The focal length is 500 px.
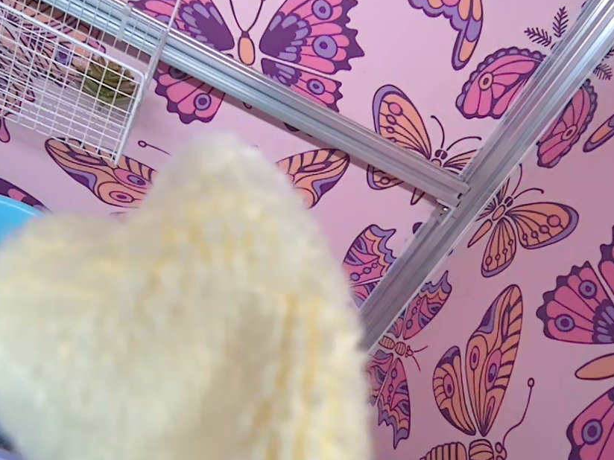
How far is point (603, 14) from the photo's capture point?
0.58 metres

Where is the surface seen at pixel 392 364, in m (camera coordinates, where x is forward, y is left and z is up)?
(0.724, -0.116, -0.177)

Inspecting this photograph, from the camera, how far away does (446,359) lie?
63.3cm

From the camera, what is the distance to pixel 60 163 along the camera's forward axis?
598 mm

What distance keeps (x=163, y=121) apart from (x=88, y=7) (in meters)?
0.15

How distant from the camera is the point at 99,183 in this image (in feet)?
2.03

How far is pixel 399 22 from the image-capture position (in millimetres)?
579

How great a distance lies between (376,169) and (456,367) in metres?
0.25

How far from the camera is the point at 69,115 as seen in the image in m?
0.56

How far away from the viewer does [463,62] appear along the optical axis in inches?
24.07

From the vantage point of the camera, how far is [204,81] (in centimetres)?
54.4

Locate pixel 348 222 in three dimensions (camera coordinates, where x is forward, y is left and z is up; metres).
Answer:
(0.700, -0.052, 0.009)

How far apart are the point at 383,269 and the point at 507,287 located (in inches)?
7.61

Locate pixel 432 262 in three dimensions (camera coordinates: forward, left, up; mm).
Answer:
(712, -168, -42)

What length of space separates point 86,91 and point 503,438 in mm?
563

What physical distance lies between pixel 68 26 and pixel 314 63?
0.895ft

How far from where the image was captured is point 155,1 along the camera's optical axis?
20.83 inches
